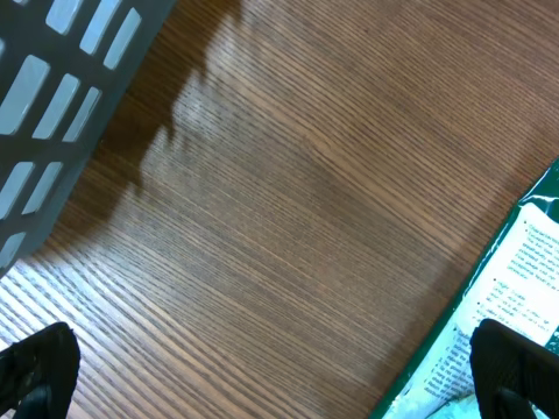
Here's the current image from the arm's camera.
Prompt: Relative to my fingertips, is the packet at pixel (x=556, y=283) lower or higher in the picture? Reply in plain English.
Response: In the picture, the packet at pixel (x=556, y=283) appears higher than the fingertips.

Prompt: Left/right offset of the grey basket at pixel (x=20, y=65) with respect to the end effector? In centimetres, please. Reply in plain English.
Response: Something like 8.4 cm to the left.

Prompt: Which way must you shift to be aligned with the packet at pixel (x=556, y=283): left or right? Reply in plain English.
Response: Right, judging by the image.

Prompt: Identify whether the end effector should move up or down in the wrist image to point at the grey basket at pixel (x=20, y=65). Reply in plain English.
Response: Move up in the image.

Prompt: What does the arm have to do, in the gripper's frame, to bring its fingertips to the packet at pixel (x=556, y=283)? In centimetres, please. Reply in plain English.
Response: Shift 14.6 cm to the right, 4.8 cm down and 8.8 cm forward.

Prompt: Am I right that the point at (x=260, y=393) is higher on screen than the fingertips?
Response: No.

